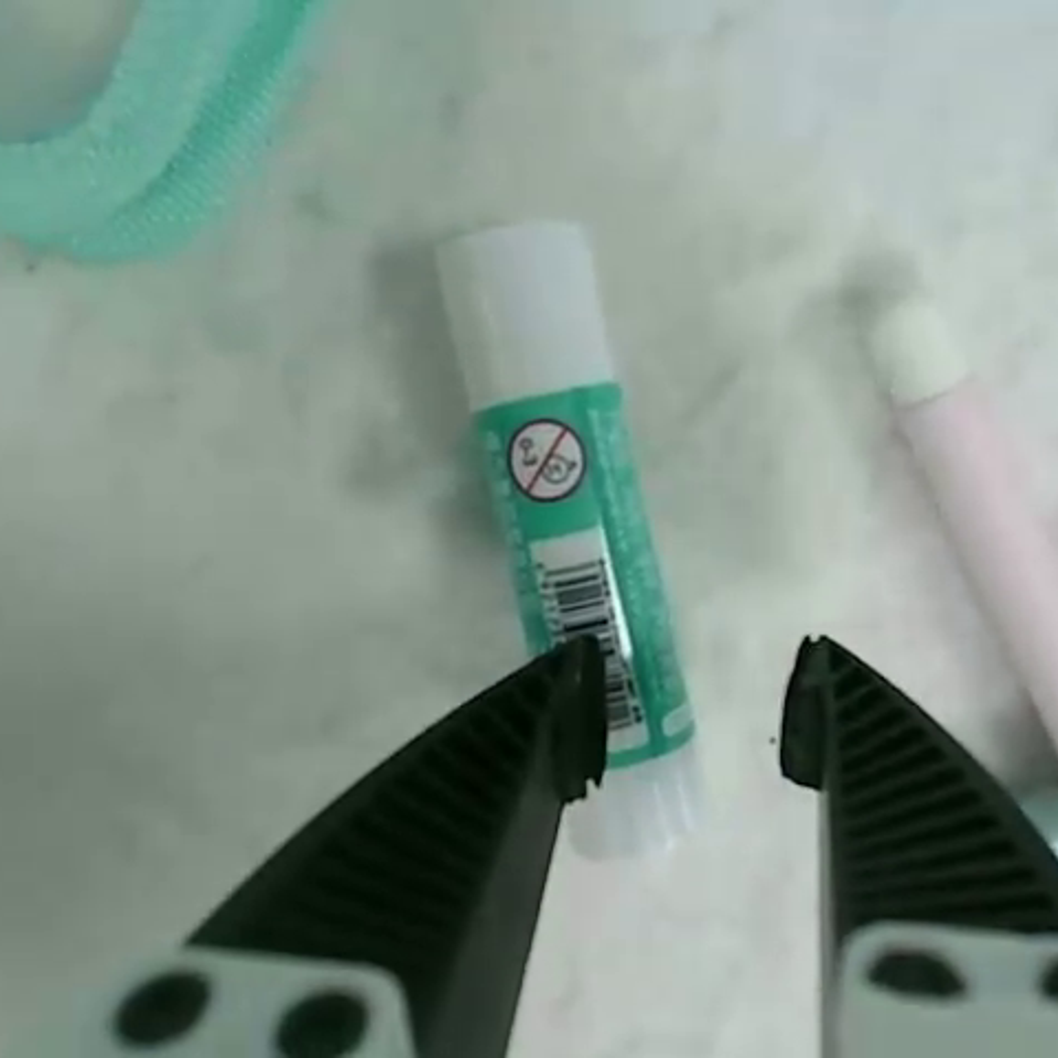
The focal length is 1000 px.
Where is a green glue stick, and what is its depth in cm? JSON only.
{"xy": [521, 285], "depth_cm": 13.9}
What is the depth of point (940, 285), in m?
0.16
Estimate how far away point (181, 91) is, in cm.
14.2
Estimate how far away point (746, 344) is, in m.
0.15
